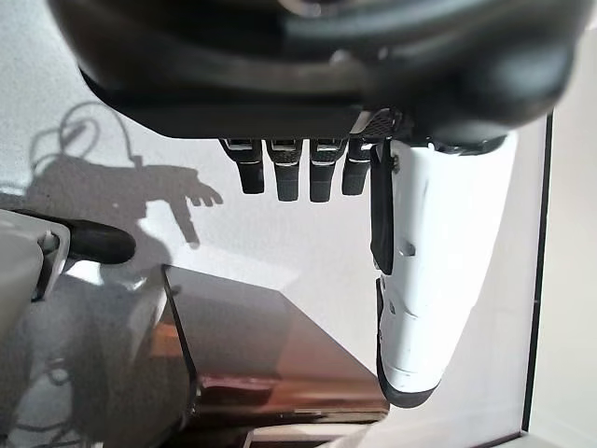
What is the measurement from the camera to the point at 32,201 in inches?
19.92

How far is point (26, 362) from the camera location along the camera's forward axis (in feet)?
1.62

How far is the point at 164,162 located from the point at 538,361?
6.978 feet

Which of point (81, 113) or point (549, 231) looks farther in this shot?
point (549, 231)

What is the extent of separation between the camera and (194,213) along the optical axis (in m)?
0.66

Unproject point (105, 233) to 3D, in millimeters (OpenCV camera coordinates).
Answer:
(-352, 26, 539)

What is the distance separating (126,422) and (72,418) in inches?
3.51

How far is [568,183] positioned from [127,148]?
85.68 inches

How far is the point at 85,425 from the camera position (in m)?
0.54

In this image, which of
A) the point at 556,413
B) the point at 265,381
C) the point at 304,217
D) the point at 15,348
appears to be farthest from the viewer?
the point at 556,413

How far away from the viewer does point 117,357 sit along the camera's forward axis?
0.57 m

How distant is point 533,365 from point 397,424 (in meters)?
1.16

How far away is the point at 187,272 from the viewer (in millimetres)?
625

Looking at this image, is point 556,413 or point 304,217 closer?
point 304,217

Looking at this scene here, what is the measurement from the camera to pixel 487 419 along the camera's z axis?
1.46 m

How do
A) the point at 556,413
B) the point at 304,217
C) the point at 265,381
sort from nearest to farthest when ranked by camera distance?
the point at 265,381
the point at 304,217
the point at 556,413

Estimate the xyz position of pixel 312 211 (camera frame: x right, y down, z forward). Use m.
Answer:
(0.015, -0.020, 0.833)

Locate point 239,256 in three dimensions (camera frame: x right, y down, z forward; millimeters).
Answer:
(-156, 87, 711)

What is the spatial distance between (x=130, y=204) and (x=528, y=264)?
2.00 metres

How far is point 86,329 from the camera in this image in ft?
1.78

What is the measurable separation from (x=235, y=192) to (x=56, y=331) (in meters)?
0.41

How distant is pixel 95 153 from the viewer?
0.56 meters
